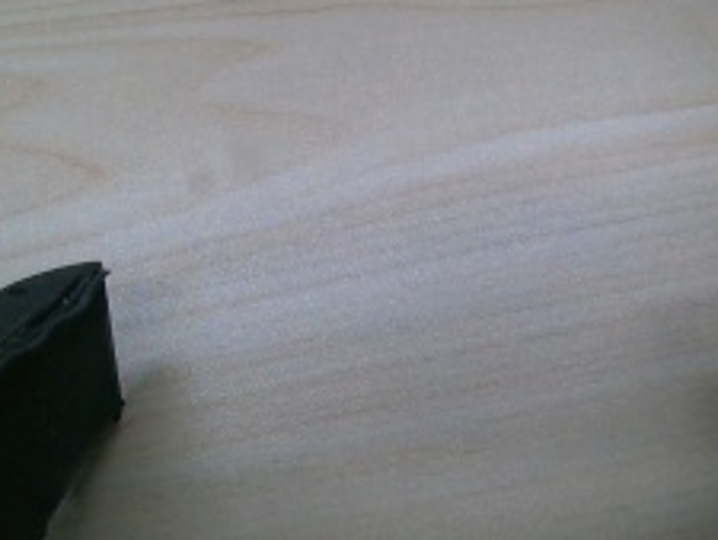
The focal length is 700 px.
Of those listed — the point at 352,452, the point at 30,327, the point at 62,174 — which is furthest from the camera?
the point at 62,174

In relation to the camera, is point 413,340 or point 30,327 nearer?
point 30,327

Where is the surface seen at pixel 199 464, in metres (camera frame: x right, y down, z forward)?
(-0.022, 0.027, 0.097)

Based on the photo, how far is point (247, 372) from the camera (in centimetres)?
10.2

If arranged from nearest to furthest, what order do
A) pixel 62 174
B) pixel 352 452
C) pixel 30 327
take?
pixel 30 327
pixel 352 452
pixel 62 174

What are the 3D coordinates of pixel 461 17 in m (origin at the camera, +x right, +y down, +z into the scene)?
(0.019, -0.048, 0.130)

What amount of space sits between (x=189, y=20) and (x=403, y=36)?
0.041 meters

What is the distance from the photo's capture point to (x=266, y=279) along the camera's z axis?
108 millimetres

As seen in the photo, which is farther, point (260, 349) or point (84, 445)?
point (260, 349)

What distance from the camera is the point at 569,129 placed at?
11.9 centimetres

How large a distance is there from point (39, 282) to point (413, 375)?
5.1 centimetres

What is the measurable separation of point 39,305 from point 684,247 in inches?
3.64

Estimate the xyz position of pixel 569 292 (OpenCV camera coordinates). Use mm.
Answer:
(32, 3, 106)

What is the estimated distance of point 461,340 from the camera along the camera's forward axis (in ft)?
0.338

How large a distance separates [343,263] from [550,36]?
60mm

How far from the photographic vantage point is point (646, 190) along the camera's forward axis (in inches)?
4.45

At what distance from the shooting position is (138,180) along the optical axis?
117 millimetres

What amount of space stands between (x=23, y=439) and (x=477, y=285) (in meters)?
0.065

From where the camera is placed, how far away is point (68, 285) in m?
0.081

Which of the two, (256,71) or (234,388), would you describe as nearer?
(234,388)

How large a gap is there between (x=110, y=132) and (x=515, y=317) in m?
0.076

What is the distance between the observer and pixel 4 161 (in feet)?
0.391

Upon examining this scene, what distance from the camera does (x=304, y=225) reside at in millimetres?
112
